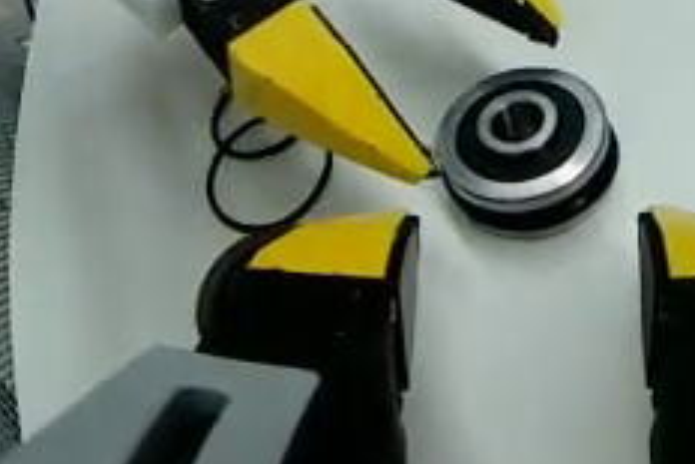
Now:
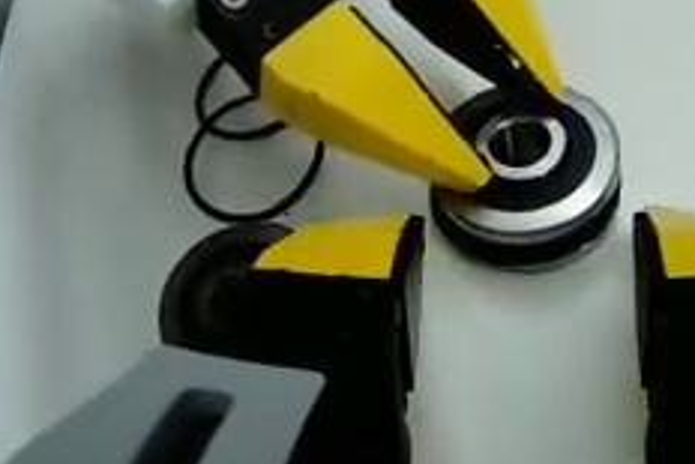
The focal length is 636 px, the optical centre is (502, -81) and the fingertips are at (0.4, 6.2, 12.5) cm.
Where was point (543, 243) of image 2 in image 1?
[540, 210]
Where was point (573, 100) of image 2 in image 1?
[561, 79]
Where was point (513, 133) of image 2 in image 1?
[511, 112]
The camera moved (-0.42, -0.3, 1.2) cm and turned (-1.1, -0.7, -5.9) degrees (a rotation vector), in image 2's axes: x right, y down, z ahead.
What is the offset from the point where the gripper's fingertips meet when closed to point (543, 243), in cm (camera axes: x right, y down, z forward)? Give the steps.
Same point in image 1: (540, 210)
Lens distortion: too large to triangulate
Depth by eye ≈ 11.7 cm
Right of the camera ≈ 0.8 cm
Down from the camera ≈ 6.6 cm
Offset = (right, down, depth) - fingertips = (0.8, 6.6, 11.7) - (0.4, 6.2, 12.5) = (0.4, 0.4, -0.8) cm
Between the fingers? yes
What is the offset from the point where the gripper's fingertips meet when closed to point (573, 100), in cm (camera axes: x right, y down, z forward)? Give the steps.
Same point in image 1: (561, 79)
Lens distortion: small
Without the rotation = (561, 79) rotated by (1.1, 0.7, 5.9) degrees = (552, 72)
Shift in y = 72 - 100 = -28 px
Pixels from centre = 72 - (-81) = 153 px
Depth = (focal length · move down - pixels from centre · move ahead) / shift = (636 · (-0.3) - 153 · 1.2) / (-28) = (-190.8 - 183.6) / (-28) = -374.4 / (-28) = 13.4 cm
Right of the camera = (x - centre x) · depth / focal length = (573 - 502) · 13.4 / 636 = 1.5 cm
Down from the camera = (y - centre y) · depth / focal length = (100 - (-81)) · 13.4 / 636 = 3.8 cm
Offset = (right, down, depth) - fingertips = (1.5, 3.8, 13.4) - (0.4, 6.2, 12.5) = (1.1, -2.4, 0.9) cm
Between the fingers? no
